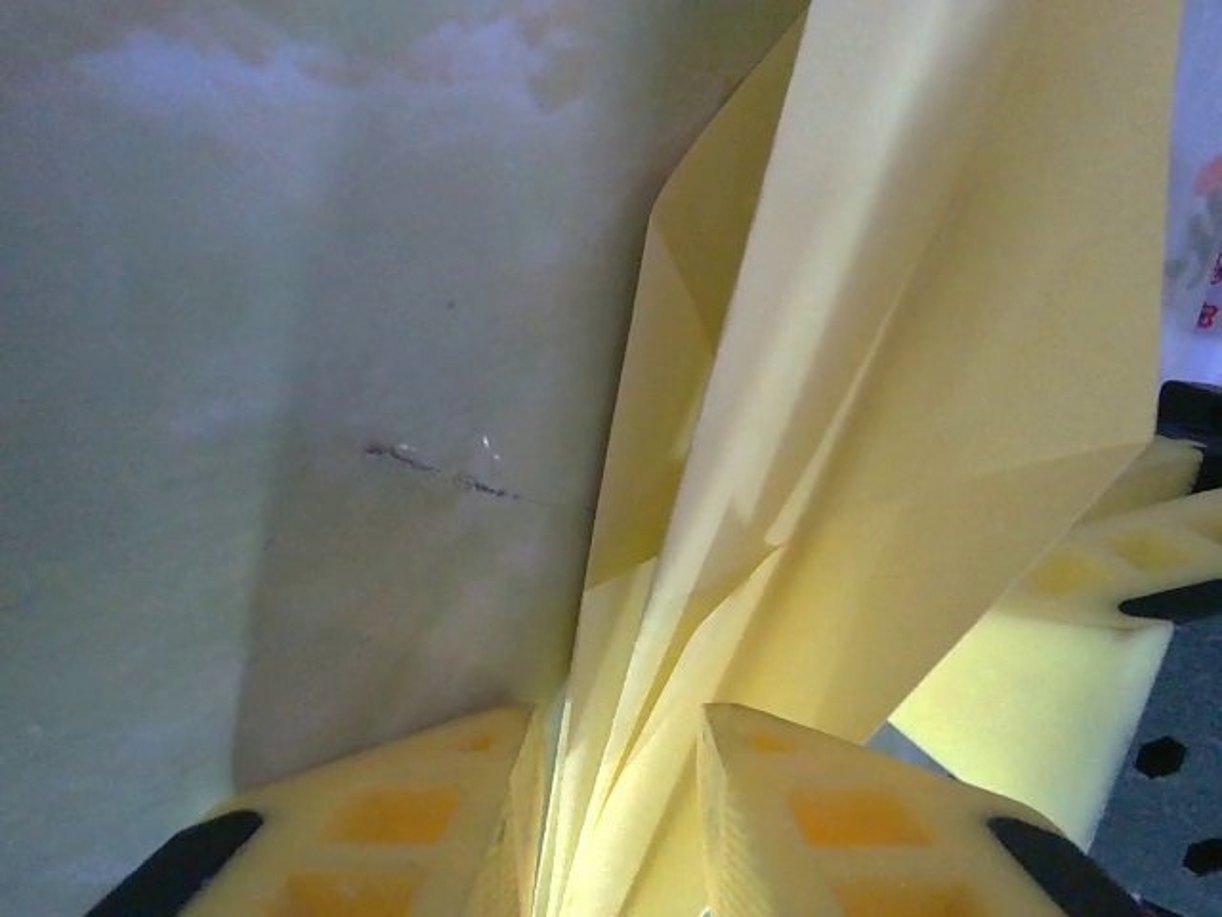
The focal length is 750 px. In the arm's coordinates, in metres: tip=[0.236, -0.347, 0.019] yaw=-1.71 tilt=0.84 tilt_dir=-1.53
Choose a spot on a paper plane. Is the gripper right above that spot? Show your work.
Paper plane: at (898, 344)
Going straight down, the gripper lands at: (616, 690)
Offset right in the image ≈ 0.039 m
Offset up in the image ≈ 0.041 m
Image right, in the arm's axes = (cos(yaw), sin(yaw)) = (cos(-1.71), sin(-1.71)) = (-0.139, -0.990)
Image up, in the arm's axes = (-sin(yaw), cos(yaw)) = (0.990, -0.139)
Move = offset right * image right + offset up * image up = 0.039 * (-0.139, -0.990) + 0.041 * (0.990, -0.139) = (0.035, -0.044) m
Target = tip + move = (0.236, -0.347) + (0.035, -0.044) = (0.271, -0.391) m
Distance to move = sqrt(0.035^2 + (-0.044)^2) = 0.056 m
Lined up (within 0.02 m)? 0.056 >= 0.02, so no
